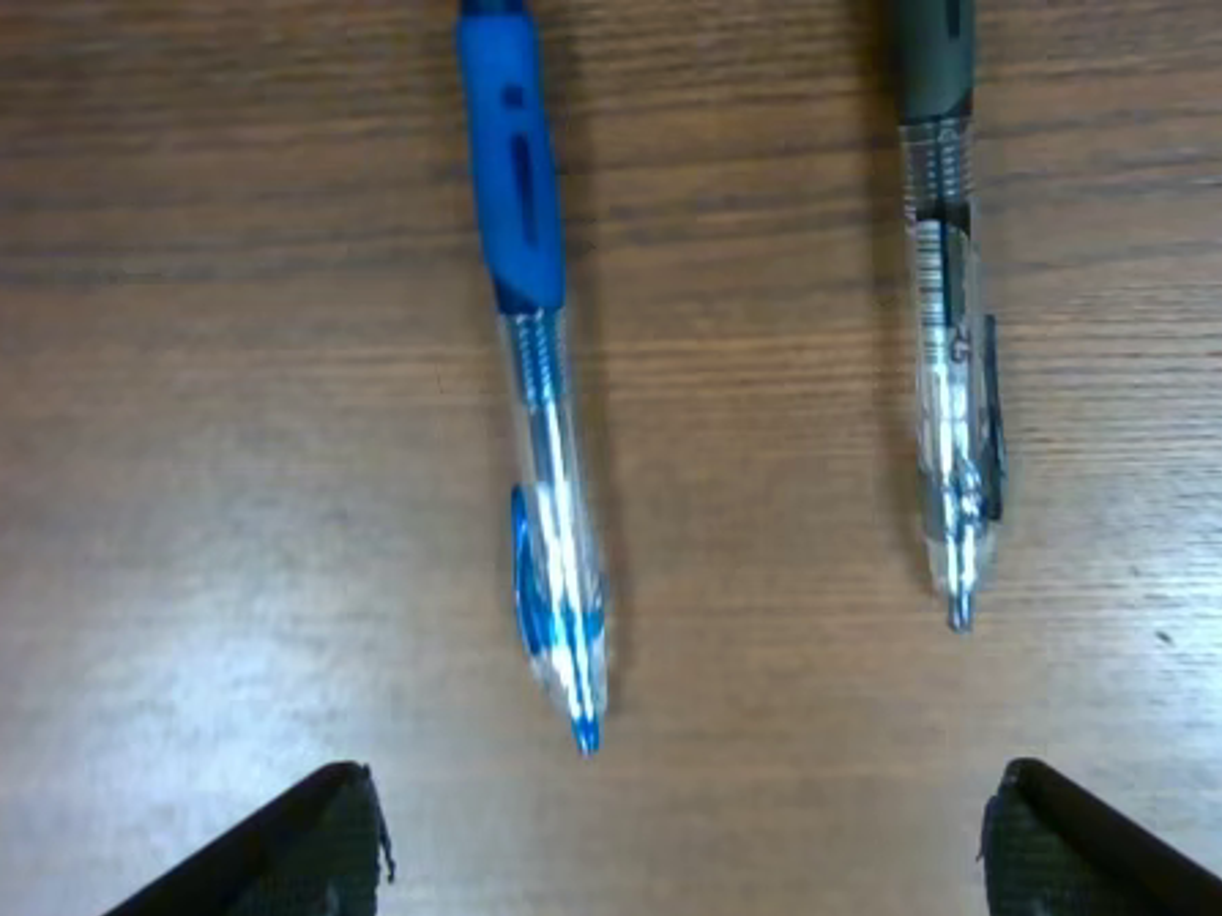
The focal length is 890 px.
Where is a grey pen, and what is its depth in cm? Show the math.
Location: (955, 488)
Opposite edges: (918, 316), (986, 312)
Apparent size = sqrt((986 - 918)^2 + (316 - 312)^2) = 68 px
True size: about 1.1 cm
Distance from the camera = focal length * true size / apparent size = 890 * 1.1 / 68 = 14.4 cm
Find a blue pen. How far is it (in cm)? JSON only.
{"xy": [561, 572], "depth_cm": 15.9}
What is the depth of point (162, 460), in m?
0.156
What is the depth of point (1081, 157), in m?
0.134
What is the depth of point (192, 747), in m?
0.184
